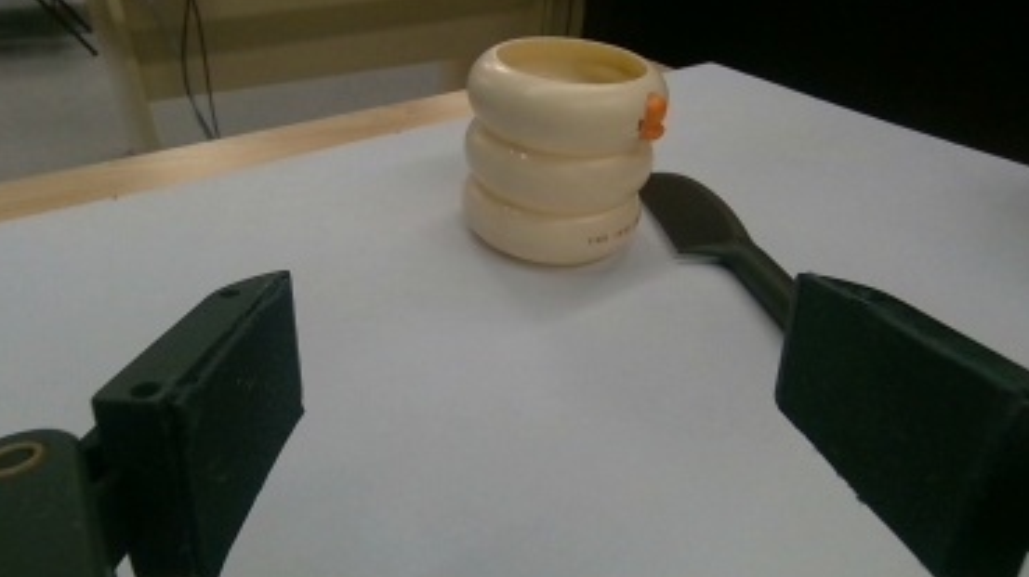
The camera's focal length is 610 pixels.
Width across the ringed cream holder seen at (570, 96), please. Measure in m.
about 0.096 m

